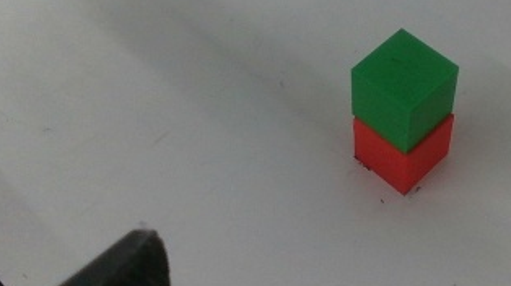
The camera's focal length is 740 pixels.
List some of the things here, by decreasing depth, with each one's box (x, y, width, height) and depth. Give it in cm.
1. red cube: [353, 114, 101, 81]; 50.7 cm
2. green cube: [352, 29, 107, 124]; 45.5 cm

